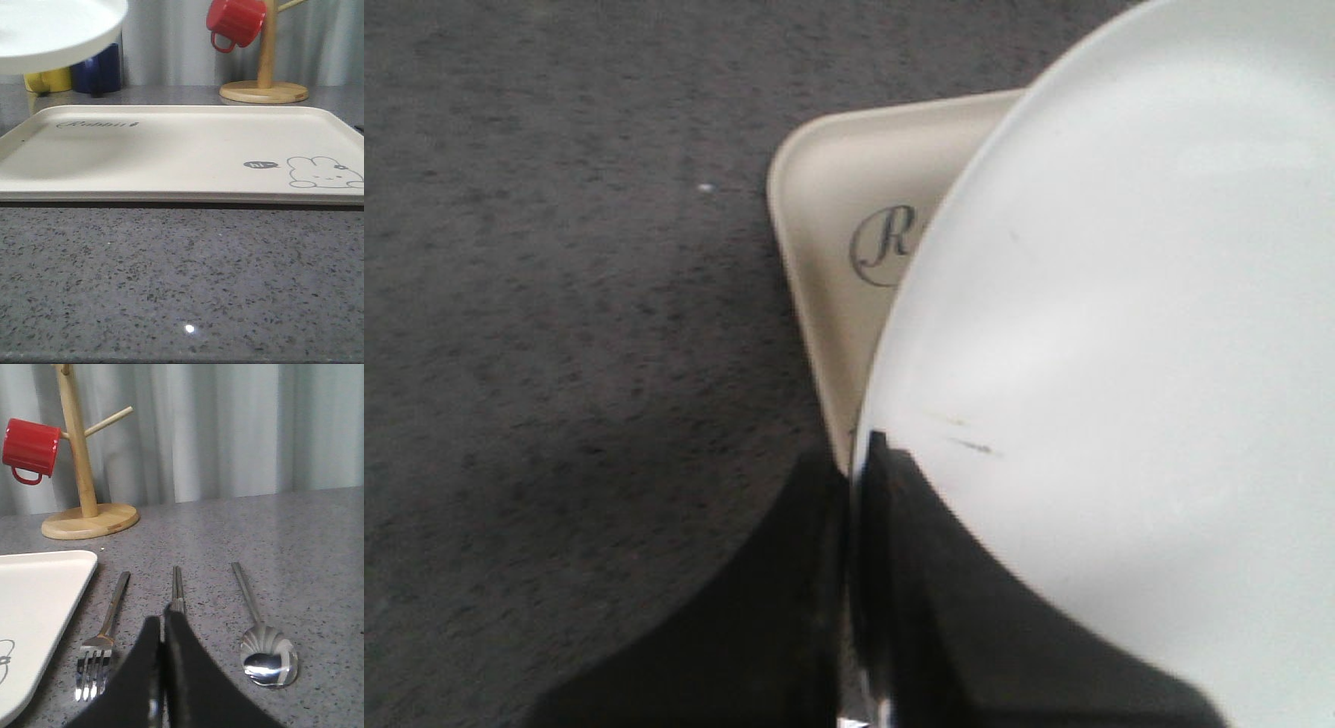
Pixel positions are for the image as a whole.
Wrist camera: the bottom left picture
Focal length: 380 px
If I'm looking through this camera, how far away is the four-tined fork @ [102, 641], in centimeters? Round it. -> Close to 27 centimeters.
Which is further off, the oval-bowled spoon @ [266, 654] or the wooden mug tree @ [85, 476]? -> The wooden mug tree is farther.
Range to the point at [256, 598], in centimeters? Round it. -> I'd estimate 35 centimeters.
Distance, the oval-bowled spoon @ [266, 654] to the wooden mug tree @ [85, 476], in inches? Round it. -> Just about 15 inches.
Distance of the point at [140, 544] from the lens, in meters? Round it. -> Roughly 0.49 meters from the viewpoint.
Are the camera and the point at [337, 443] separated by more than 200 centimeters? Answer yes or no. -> no
